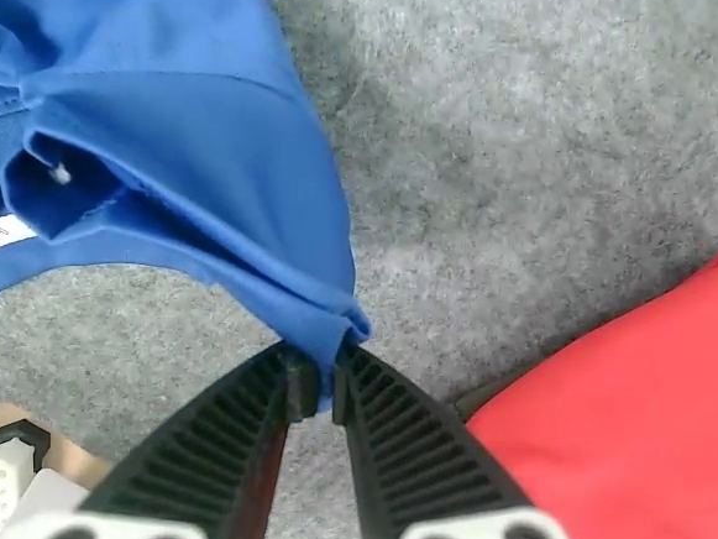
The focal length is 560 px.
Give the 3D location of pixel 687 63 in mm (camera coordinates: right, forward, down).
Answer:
(127, 215, -80)

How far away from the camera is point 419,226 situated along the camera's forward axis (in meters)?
0.23

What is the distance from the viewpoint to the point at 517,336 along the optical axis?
25.2 centimetres

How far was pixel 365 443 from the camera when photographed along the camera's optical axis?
0.10 m

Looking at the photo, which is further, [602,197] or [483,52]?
[602,197]

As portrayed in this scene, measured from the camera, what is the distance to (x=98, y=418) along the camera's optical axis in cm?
24.9

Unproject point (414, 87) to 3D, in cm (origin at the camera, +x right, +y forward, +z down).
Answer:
(2.1, 21.1, -6.9)

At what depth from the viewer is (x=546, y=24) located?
207mm

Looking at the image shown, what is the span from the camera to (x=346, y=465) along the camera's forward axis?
0.885ft

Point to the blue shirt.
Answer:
(199, 125)

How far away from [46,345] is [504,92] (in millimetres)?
215

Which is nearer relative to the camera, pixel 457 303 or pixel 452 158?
pixel 452 158

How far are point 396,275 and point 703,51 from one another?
0.15m

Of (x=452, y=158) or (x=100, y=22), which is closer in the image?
(x=100, y=22)

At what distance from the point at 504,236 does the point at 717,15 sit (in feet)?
0.38

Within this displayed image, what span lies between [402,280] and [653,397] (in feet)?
0.37

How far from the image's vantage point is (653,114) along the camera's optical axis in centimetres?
22.1

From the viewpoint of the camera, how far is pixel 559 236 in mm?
236
